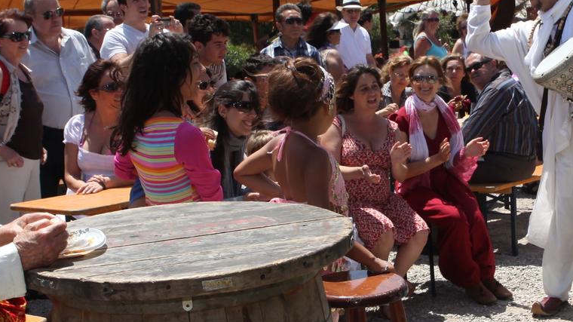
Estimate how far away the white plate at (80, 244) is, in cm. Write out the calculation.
Endpoints: (66, 242), (107, 241)
Physical size ≈ 10.2 cm
Apparent size = √((107 - 66)² + (242 - 241)²) = 41 px
Focal length ≈ 1000 px
Depth = focal length · physical size / apparent size = 1000 · 10.2 / 41 = 248.8 cm
